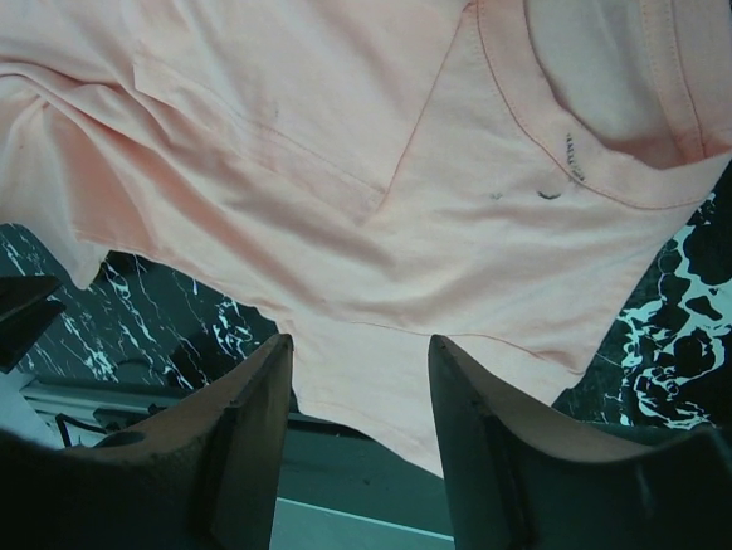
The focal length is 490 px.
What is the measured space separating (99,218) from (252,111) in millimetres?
202

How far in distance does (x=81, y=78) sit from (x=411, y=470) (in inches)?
15.96

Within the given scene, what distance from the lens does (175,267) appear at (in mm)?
418

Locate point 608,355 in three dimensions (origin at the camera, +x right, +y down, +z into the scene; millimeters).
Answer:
(142, 47, 288)

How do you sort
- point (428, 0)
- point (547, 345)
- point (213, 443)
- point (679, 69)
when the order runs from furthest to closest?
point (547, 345) > point (428, 0) > point (679, 69) > point (213, 443)

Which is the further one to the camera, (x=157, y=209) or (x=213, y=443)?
(x=157, y=209)

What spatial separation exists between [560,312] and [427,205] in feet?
0.327

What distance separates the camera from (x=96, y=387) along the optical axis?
64.1 centimetres

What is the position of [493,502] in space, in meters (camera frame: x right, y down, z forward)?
(0.020, 0.036, 0.076)

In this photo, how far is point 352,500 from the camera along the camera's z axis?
504 mm

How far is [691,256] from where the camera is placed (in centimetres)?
23.8

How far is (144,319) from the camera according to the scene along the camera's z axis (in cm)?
49.2

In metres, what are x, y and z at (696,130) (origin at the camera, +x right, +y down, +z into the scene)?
(0.142, -0.062, 0.210)

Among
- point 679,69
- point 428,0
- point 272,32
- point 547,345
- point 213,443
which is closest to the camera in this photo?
point 213,443

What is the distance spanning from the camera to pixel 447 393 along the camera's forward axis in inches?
4.58

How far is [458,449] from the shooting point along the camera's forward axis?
0.345 feet

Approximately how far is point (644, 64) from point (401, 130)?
0.116m

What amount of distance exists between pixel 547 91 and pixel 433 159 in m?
0.067

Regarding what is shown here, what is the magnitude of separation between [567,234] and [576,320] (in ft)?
0.183

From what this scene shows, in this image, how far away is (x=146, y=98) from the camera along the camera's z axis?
0.335 meters

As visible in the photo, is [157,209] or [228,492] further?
[157,209]

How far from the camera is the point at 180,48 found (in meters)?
0.300

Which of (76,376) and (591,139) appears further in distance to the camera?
(76,376)
